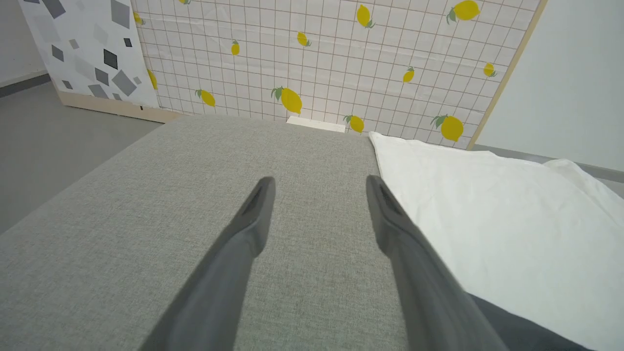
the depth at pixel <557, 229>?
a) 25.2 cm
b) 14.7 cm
a
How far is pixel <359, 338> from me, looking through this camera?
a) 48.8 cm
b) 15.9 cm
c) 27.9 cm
b
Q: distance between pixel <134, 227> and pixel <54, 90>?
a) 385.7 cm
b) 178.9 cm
b
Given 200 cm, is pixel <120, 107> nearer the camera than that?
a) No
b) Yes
b
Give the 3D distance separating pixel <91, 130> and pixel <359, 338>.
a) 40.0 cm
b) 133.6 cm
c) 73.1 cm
b
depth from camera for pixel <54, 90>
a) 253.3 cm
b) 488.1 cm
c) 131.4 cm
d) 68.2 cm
c
